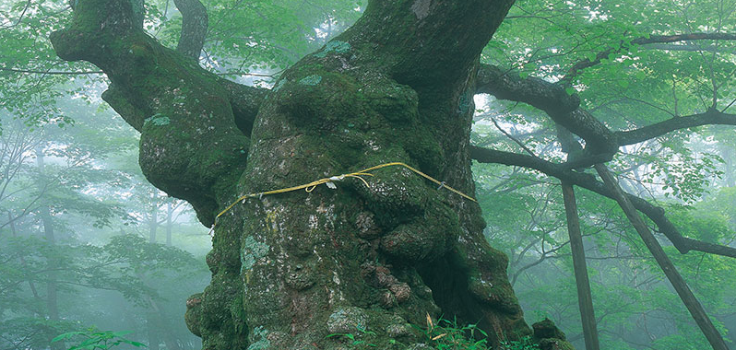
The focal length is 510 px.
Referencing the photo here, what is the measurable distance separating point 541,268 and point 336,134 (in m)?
18.1

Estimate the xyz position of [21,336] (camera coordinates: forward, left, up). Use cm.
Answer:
(1188, 873, -409)

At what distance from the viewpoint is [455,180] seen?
4.36 m

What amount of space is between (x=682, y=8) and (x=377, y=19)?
25.6ft

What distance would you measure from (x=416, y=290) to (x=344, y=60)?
189 centimetres

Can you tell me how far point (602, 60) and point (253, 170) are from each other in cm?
513

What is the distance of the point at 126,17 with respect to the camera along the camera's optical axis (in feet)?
15.6

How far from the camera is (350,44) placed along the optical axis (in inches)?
164

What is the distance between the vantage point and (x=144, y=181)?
18238 millimetres

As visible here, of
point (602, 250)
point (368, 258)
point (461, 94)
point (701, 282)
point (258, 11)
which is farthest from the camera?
point (701, 282)

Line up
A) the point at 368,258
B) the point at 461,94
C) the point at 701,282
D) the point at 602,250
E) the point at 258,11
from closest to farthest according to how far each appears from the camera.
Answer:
the point at 368,258, the point at 461,94, the point at 258,11, the point at 602,250, the point at 701,282

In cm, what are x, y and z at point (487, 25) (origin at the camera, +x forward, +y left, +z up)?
(397, -89, 115)

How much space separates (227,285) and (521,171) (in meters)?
12.4

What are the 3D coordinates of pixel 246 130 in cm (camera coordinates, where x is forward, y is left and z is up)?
(504, 125, 46)

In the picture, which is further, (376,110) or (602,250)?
(602,250)

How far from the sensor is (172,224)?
85.8 ft

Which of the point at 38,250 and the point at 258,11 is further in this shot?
the point at 38,250

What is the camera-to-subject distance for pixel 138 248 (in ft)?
45.8

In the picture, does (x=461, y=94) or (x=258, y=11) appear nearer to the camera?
(x=461, y=94)

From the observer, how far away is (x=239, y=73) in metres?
7.30

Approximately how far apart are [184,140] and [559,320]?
43.7ft

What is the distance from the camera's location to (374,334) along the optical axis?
8.73ft

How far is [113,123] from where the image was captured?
17.7 meters
